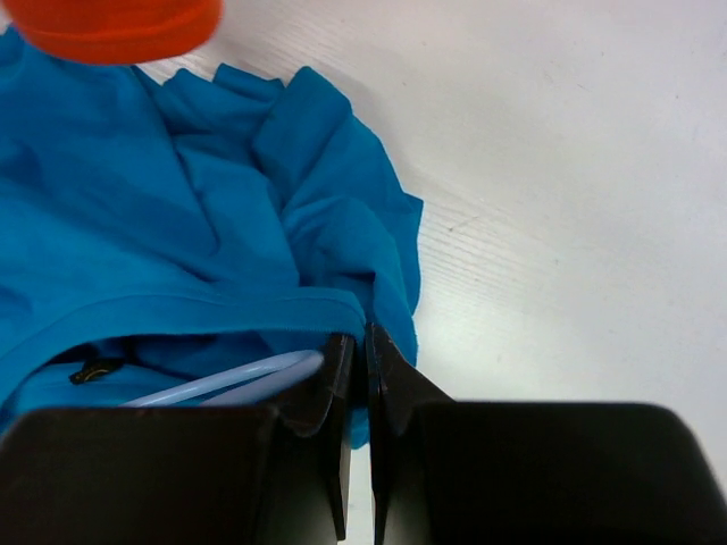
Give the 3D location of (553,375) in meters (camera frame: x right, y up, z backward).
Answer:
(0.132, -0.071, -0.303)

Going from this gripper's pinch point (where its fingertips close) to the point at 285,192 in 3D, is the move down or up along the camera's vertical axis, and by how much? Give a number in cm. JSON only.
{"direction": "up", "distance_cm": 5.9}

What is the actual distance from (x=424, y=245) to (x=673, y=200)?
17.2cm

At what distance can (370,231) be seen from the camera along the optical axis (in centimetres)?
20.7

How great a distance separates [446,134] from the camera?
267 mm

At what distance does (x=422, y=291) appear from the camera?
0.918 feet

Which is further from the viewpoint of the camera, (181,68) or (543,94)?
(543,94)

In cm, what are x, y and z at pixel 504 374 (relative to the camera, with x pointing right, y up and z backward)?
(9.7, -6.9, -29.7)

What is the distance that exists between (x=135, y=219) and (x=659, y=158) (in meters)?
0.312

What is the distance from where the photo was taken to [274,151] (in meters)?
0.220

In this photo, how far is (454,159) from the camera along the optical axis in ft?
0.885

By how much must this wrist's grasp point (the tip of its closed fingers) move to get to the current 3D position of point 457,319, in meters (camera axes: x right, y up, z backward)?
(0.062, -0.011, -0.137)

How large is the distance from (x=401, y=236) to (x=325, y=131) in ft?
0.219

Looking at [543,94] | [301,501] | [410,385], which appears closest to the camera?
[301,501]

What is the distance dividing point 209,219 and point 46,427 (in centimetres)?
18.0

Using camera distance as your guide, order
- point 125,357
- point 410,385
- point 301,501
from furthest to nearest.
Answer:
point 125,357 → point 410,385 → point 301,501

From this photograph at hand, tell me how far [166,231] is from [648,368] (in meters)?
0.323

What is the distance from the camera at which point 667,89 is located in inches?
11.06

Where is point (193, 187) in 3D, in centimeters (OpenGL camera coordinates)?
(-7.7, 3.8, -20.6)

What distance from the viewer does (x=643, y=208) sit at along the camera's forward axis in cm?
29.2

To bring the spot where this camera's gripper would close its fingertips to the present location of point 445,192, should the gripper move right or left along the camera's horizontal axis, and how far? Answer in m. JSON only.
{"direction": "right", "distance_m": 0.052}

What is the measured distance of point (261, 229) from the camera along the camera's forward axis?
0.668ft

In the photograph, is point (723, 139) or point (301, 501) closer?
point (301, 501)

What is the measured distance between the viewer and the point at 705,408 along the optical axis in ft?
1.065

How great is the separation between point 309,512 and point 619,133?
0.301 meters

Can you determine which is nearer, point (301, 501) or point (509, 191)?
point (301, 501)

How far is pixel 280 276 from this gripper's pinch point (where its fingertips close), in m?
0.064
